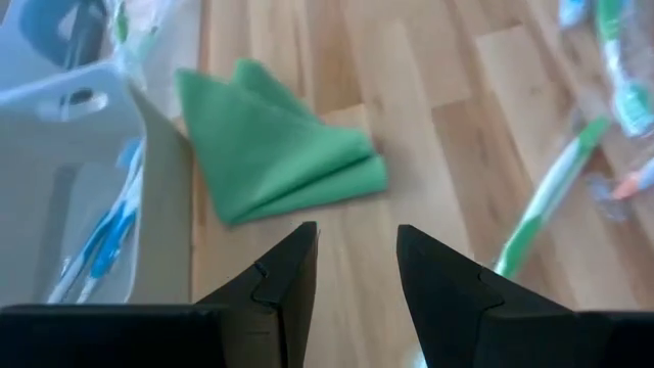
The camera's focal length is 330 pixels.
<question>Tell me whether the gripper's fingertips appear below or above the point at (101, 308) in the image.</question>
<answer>The gripper's fingertips appear above the point at (101, 308) in the image.</answer>
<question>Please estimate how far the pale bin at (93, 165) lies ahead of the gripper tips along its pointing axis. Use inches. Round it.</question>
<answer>The pale bin at (93, 165): 7 inches.</answer>
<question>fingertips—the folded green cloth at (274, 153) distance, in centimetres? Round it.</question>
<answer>My estimate: 15 centimetres.</answer>
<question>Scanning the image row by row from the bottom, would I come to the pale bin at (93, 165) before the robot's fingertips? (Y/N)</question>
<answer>N.</answer>
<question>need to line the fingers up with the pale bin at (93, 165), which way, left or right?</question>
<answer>Left for the pale bin at (93, 165).</answer>
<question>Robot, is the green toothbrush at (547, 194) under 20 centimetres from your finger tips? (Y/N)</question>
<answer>Y.</answer>
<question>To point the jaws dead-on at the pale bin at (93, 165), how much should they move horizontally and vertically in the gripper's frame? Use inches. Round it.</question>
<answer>Go 9 inches left and 1 inch down.</answer>
